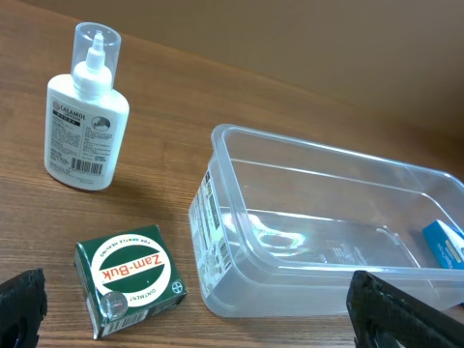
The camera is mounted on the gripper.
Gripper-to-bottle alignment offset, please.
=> Left: 80 mm / up: 16 mm
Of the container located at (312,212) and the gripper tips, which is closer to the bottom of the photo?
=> The gripper tips
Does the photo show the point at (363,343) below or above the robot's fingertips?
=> Below
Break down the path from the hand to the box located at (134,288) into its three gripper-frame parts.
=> Left: 43 mm / down: 89 mm / forward: 85 mm
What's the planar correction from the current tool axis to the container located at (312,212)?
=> Right: 131 mm / down: 126 mm
